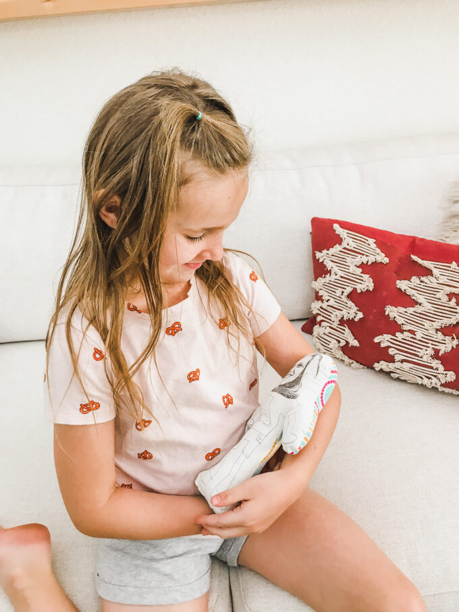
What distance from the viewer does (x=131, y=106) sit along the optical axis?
2.28 ft

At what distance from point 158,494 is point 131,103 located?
0.55m

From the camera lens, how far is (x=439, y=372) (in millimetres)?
1144

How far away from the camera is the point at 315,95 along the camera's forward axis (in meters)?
1.52

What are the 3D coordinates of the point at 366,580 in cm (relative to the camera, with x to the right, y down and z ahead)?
(19, 39, 80)

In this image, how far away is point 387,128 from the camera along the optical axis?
1.58 metres

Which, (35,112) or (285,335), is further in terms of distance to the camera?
(35,112)

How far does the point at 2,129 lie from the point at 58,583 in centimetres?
114

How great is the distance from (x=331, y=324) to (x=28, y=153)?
92 centimetres

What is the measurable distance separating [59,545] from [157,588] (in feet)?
0.62

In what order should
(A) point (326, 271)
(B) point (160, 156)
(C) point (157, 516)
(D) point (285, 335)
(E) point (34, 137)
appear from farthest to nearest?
(E) point (34, 137)
(A) point (326, 271)
(D) point (285, 335)
(C) point (157, 516)
(B) point (160, 156)

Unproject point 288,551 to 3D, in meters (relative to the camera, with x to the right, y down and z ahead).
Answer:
(0.09, 0.37, 0.87)

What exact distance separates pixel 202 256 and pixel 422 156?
0.82m

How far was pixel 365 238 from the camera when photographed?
1229 millimetres

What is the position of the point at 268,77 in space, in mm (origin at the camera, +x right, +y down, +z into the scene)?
(101, -596, 1484)

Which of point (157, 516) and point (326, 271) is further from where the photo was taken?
point (326, 271)

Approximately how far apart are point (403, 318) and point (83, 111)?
37.9 inches

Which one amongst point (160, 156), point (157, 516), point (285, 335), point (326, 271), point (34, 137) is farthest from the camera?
point (34, 137)

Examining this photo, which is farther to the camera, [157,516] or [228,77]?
[228,77]

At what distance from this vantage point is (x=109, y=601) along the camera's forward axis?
84 cm

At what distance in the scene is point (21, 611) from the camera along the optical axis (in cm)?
81

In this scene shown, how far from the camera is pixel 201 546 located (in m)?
0.89

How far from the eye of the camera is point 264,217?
4.32ft
